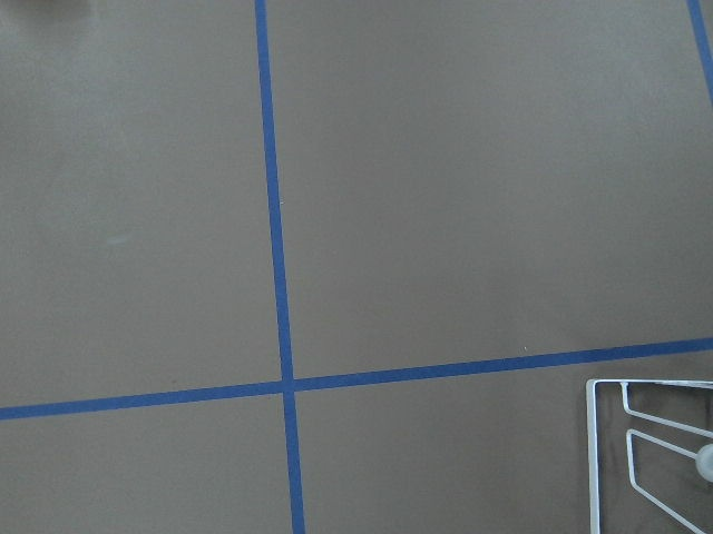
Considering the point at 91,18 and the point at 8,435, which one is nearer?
the point at 8,435

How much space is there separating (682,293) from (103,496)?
0.523 m

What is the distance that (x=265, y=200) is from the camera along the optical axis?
47.0 centimetres

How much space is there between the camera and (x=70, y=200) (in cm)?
48.0

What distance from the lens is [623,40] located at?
1.545ft

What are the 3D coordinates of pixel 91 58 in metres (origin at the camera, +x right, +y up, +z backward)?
(-0.256, 0.205, -0.499)

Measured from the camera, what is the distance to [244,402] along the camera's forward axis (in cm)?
44.6

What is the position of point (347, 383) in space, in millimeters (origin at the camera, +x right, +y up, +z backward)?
(-8, -98, -442)

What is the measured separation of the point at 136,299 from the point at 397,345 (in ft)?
0.775

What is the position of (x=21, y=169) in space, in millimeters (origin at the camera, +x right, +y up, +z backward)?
(-316, 94, -487)

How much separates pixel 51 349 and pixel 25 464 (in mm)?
101

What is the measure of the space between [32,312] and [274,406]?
0.782 feet

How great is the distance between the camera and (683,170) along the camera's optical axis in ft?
1.478

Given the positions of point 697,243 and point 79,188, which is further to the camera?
point 79,188

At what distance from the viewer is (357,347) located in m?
0.446

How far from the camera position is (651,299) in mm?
436

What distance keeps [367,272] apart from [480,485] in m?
0.200

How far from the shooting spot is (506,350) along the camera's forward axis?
437 mm

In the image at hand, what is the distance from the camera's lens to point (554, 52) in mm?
473

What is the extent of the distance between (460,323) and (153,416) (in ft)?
0.912

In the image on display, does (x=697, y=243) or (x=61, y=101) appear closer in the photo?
(x=697, y=243)
